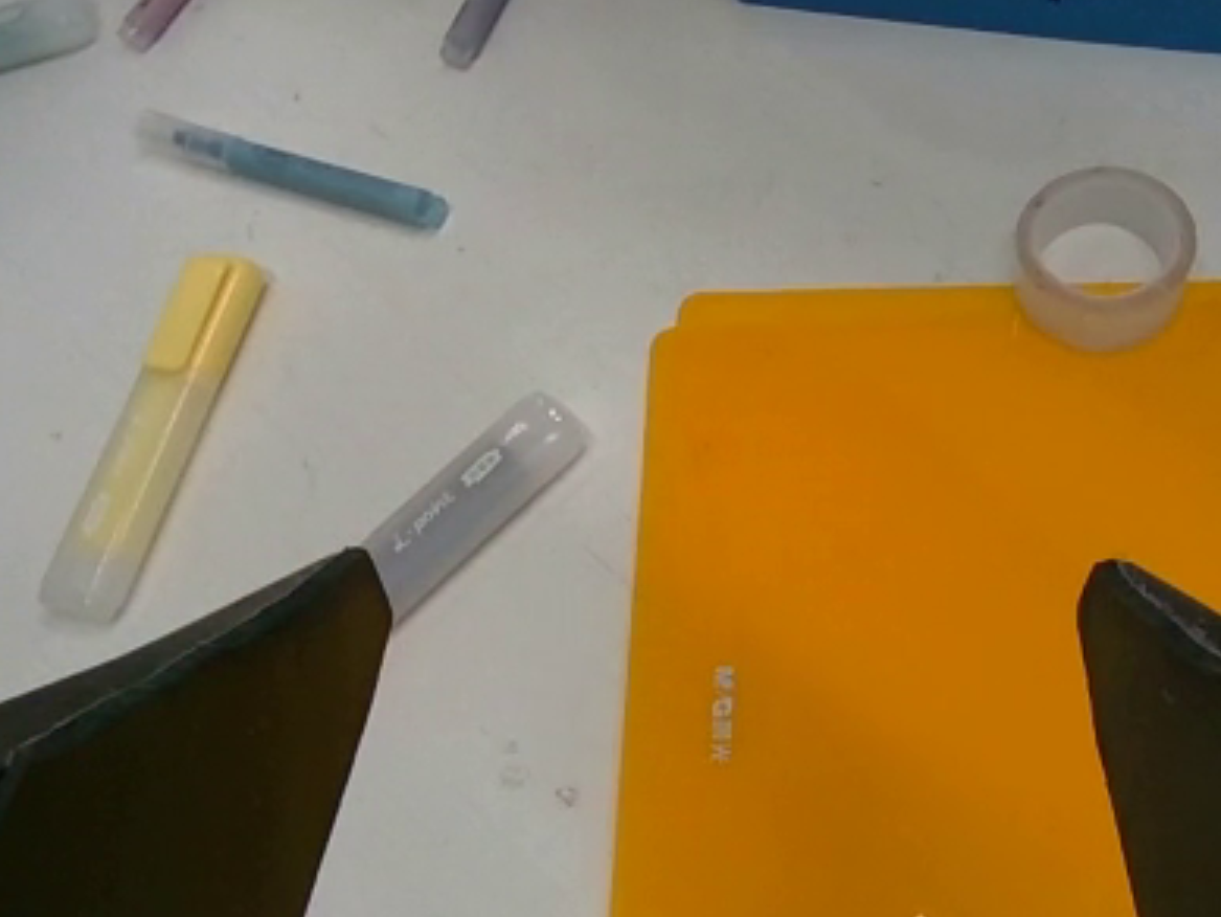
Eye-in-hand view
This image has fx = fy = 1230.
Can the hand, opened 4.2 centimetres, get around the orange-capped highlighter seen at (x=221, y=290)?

yes

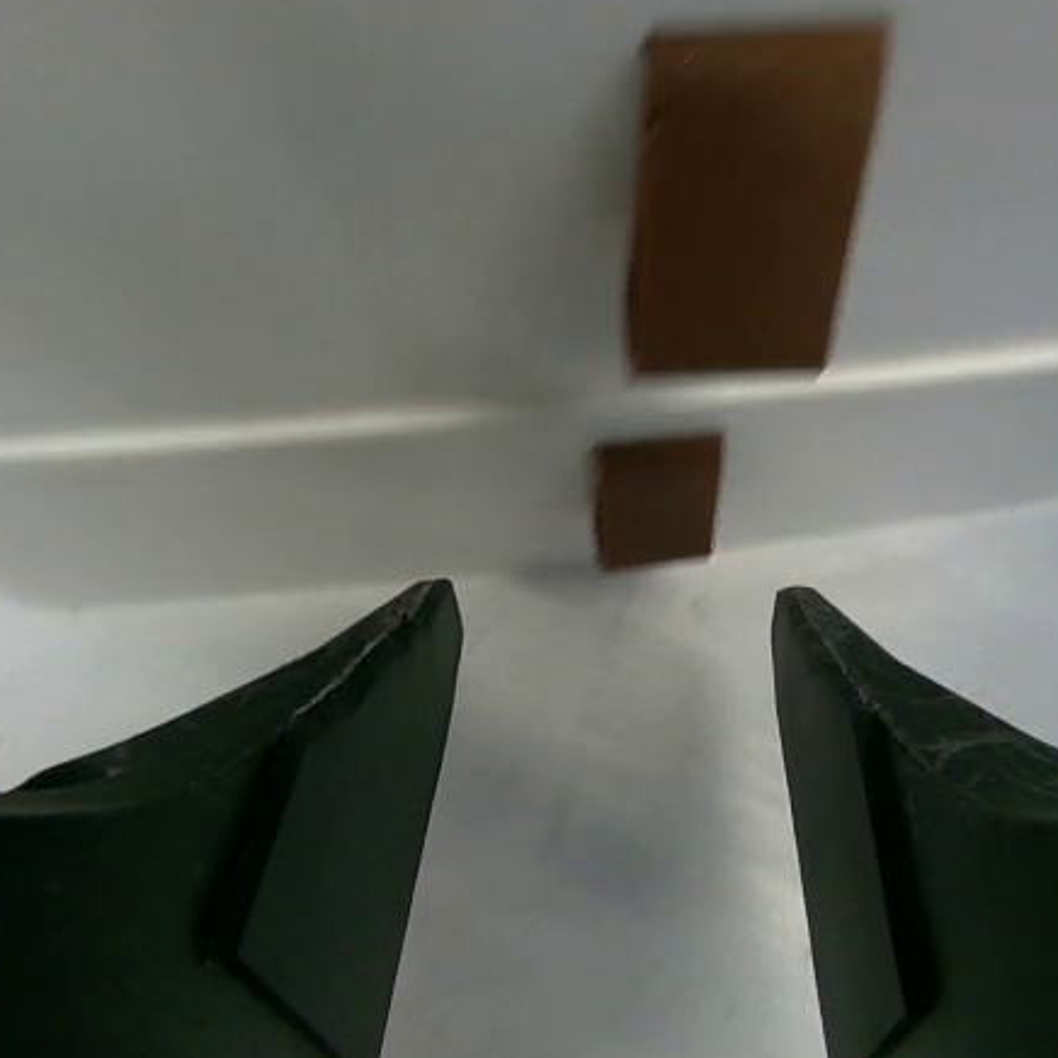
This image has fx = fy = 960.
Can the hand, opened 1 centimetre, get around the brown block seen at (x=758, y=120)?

no

